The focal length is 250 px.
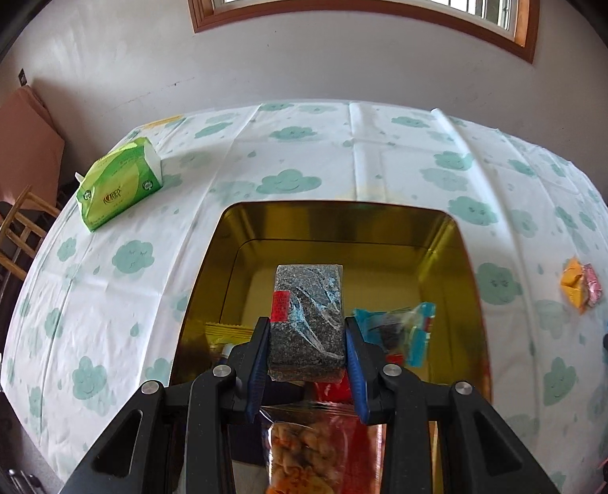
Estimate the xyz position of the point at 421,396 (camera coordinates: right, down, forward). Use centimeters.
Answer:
(3.6, 4.5, 5.8)

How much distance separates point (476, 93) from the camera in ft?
2.45

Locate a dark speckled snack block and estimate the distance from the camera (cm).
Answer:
[307,324], 10.7 cm

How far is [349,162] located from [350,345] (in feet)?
0.78

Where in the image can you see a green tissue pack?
[121, 183]

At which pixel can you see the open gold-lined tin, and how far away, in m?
(337, 218), 0.183 m

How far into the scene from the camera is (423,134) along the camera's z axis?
0.33 metres

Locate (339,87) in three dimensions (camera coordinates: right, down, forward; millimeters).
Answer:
(152, -700, 904)

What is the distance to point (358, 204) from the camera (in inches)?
6.66

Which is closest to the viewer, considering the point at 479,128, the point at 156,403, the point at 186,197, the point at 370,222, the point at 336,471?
the point at 156,403

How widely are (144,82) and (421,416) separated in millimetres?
1553

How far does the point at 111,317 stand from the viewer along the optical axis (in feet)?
0.60

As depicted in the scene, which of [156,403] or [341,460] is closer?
[156,403]

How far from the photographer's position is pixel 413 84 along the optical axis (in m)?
0.82

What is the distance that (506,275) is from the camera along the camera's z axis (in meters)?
0.18

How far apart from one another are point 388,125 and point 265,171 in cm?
22.0

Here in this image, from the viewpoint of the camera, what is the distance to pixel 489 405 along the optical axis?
0.155 feet

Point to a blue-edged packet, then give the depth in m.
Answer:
(405, 332), 0.135 m

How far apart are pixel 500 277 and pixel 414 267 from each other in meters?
0.10

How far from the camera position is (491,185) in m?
0.24

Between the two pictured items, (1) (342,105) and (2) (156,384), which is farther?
(1) (342,105)
